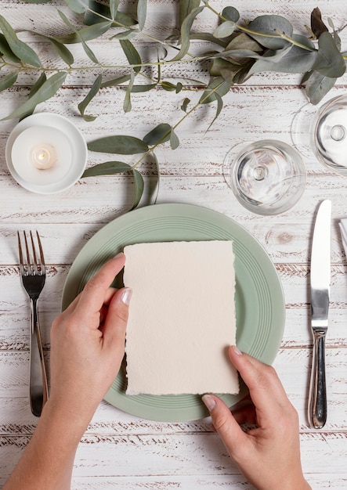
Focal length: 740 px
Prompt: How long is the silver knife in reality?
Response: Approximately 241 millimetres.

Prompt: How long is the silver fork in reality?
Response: Approximately 195 millimetres.

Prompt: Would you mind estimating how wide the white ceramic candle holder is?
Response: Approximately 84 millimetres.

